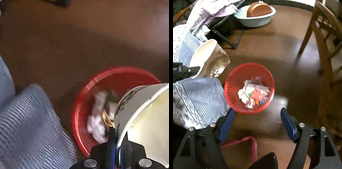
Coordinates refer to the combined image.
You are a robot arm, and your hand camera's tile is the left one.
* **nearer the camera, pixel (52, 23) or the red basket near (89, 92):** The red basket near (89, 92).
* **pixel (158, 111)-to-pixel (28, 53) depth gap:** 36.5 cm.
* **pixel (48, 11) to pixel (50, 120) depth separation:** 23.0 cm.
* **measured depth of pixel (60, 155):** 25.9 cm.
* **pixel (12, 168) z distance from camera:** 13.4 cm.
